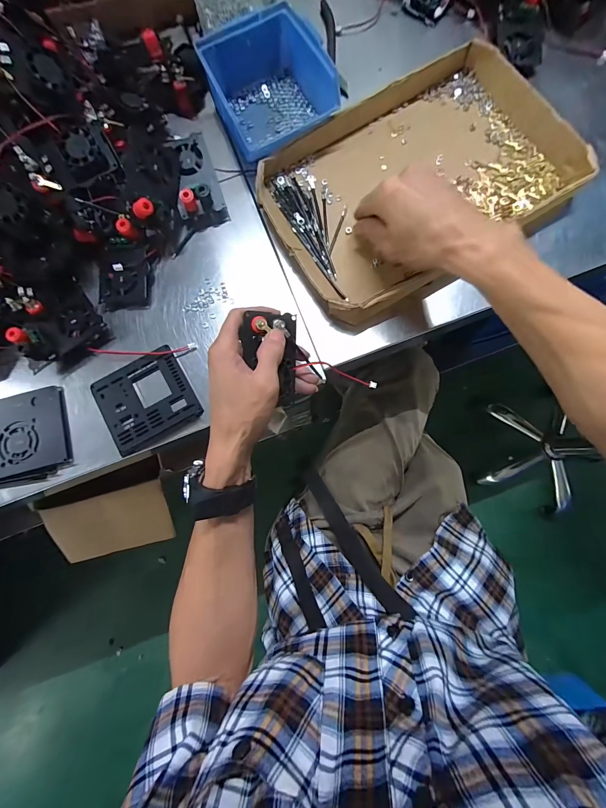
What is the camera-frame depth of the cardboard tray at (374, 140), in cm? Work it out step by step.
Edge pixels: (288, 254), (550, 103)
True size parallel to the image plane ≈ 35.0 cm
Size in pixels = sqrt((550 - 288)^2 + (254 - 103)^2) = 302 px
Focal length ≈ 320 px
Distance from the camera = focal length * true size / size in pixels = 320 * 35.0 / 302 = 37.1 cm
